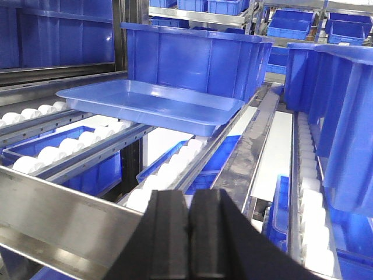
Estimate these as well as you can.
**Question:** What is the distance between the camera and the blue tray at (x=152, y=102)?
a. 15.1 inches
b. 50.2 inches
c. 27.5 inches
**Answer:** c

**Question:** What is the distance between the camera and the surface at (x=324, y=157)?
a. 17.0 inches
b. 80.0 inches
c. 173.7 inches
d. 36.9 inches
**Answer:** a

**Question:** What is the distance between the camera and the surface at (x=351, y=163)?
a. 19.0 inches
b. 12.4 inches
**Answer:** b

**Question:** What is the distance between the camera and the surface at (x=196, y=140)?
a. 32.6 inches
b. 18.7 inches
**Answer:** b

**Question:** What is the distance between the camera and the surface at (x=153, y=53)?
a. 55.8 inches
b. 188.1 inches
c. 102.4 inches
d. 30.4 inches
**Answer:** d

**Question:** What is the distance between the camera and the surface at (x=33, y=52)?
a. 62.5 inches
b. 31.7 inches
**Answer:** b

